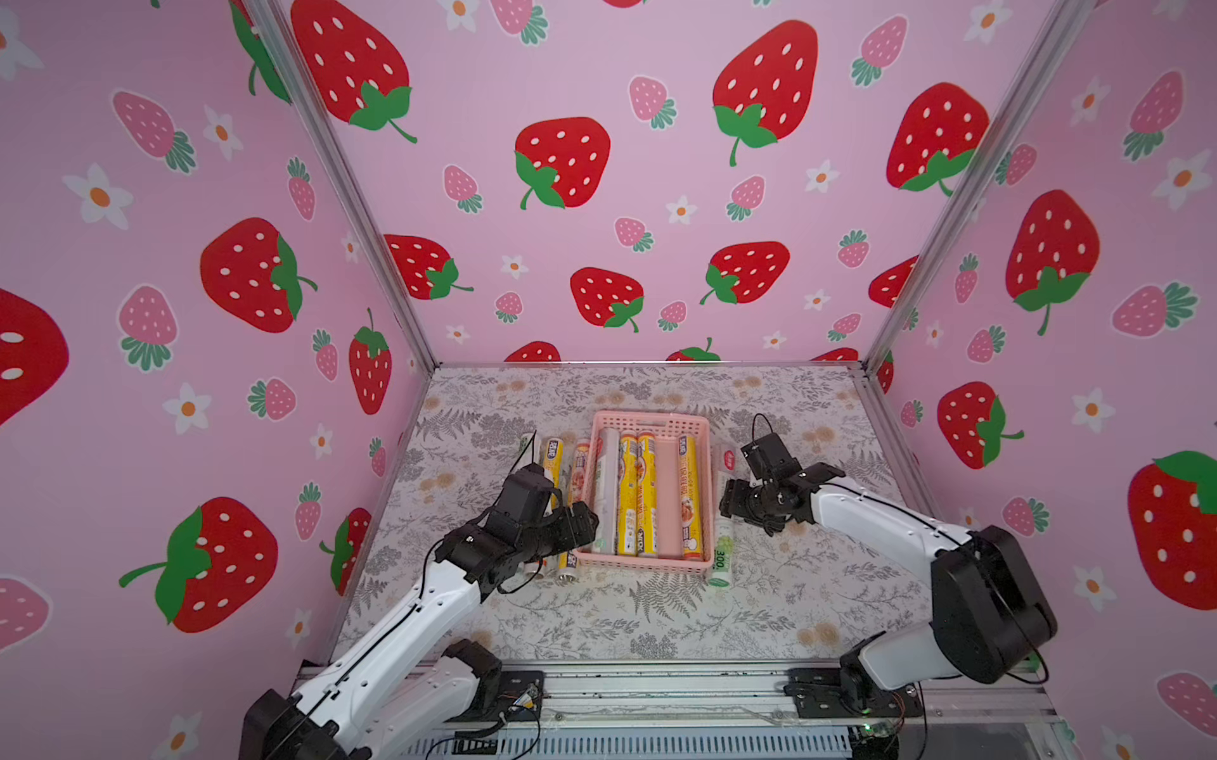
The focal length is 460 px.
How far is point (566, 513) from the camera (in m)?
0.708
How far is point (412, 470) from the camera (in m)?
1.033
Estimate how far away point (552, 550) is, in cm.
69.9
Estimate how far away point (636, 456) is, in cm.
102.0
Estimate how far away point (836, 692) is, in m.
0.747
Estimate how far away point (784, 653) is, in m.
0.797
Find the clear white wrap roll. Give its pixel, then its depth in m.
(608, 443), 1.035 m
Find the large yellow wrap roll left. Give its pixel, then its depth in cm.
(568, 563), 86.2 cm
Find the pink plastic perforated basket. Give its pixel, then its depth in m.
(588, 562), 0.868 m
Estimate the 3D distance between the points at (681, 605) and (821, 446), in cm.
50.2
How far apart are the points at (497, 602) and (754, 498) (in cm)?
50.5
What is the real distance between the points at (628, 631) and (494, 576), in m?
0.370
